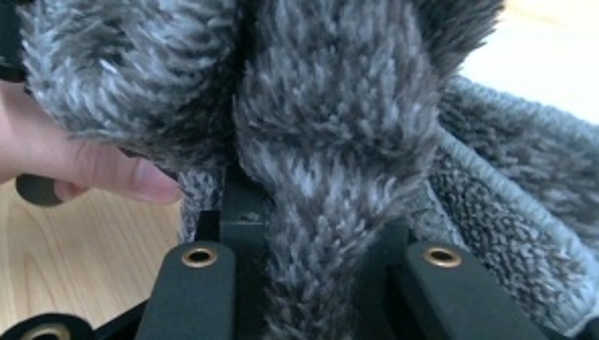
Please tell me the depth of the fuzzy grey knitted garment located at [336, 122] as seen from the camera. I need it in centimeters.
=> Maybe 6.9 cm.
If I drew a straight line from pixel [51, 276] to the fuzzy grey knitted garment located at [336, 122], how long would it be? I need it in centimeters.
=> I'd say 21.9 cm.
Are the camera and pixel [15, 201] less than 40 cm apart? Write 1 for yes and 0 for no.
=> 1
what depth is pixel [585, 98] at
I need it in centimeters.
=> Estimated at 25.5 cm.
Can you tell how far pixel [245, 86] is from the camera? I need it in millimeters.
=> About 72 mm.
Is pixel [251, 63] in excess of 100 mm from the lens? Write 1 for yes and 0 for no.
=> 0
